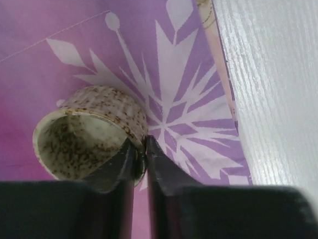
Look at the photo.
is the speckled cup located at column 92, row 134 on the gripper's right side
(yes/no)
No
